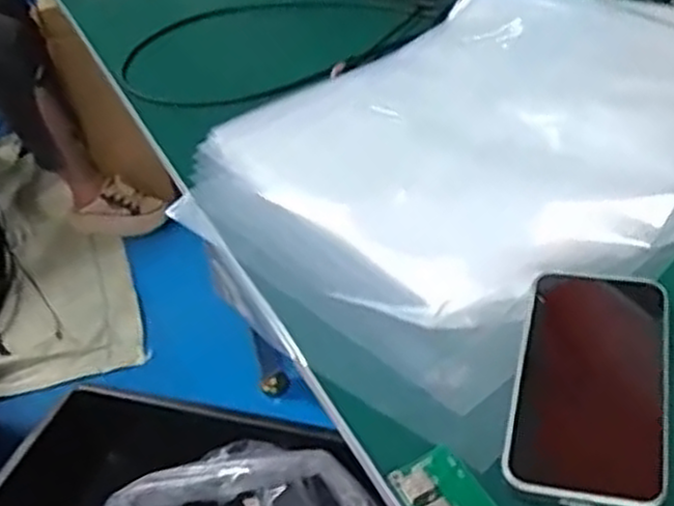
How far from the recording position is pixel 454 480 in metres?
0.382

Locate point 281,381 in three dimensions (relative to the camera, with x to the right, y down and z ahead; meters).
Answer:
(-0.104, 0.242, 1.495)

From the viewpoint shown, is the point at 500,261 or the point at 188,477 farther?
the point at 188,477

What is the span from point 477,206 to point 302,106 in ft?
0.744

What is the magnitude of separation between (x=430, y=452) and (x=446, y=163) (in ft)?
0.783

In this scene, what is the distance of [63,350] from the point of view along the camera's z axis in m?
1.603

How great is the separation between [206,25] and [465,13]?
0.279 metres

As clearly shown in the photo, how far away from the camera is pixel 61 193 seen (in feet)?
6.402

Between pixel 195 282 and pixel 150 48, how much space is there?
87.7cm

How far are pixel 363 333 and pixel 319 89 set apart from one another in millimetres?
311

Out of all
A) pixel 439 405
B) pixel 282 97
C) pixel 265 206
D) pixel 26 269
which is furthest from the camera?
pixel 26 269

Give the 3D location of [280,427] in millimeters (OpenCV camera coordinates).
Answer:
(-49, 153, 688)

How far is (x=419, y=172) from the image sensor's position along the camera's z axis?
56.8 centimetres

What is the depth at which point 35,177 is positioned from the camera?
2063 millimetres

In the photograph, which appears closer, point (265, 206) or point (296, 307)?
point (296, 307)

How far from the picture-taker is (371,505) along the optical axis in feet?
1.742

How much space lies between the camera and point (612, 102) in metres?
0.591

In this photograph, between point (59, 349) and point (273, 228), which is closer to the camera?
point (273, 228)

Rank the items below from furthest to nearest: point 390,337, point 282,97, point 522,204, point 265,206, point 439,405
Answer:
point 282,97, point 265,206, point 522,204, point 390,337, point 439,405

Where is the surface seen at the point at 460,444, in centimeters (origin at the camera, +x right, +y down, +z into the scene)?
(6.4, 9.9, 40.5)

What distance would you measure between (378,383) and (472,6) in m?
0.463

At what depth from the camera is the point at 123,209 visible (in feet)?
6.277

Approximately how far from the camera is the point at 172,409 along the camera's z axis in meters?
0.715
